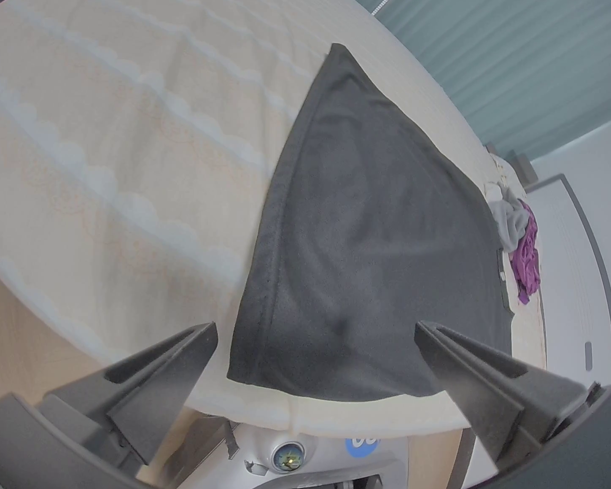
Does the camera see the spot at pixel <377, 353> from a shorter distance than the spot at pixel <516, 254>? yes
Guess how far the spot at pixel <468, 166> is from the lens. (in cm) 55.1
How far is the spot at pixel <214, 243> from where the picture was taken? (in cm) 12.2
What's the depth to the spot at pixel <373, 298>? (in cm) 17.1
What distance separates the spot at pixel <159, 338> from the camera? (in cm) 9.6
